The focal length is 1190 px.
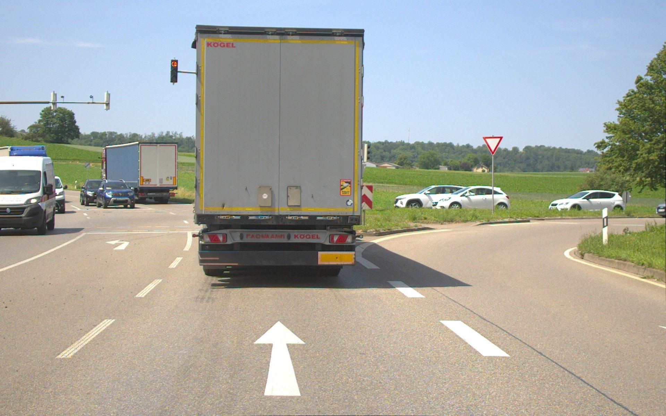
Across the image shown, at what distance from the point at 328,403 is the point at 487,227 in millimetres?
33510

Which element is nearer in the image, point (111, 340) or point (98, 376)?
point (98, 376)

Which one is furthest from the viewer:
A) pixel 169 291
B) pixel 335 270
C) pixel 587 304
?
pixel 335 270

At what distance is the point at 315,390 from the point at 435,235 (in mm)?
27248

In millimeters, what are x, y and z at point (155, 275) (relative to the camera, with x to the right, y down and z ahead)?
(-2994, 1224, 20330)

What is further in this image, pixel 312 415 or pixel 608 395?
pixel 608 395

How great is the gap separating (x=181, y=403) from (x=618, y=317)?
792 cm

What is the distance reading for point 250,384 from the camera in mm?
9298

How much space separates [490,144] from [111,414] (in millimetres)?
40047

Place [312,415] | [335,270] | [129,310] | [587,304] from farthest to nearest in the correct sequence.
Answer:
1. [335,270]
2. [587,304]
3. [129,310]
4. [312,415]

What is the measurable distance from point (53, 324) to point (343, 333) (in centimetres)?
322

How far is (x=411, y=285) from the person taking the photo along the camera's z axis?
62.7 feet

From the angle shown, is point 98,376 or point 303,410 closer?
point 303,410

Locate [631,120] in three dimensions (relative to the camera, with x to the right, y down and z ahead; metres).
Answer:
(18.88, -5.24, 74.71)

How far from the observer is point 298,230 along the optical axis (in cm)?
2121

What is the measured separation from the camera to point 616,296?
1760 centimetres

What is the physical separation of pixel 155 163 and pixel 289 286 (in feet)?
193

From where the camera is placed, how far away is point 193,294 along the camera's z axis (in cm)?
1678

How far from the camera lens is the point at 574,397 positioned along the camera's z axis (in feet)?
29.5

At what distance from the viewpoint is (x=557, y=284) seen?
777 inches

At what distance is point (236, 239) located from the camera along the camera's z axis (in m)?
17.7

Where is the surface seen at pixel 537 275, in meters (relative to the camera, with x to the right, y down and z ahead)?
(3.74, 1.28, 21.50)

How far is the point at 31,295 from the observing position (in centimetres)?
1672
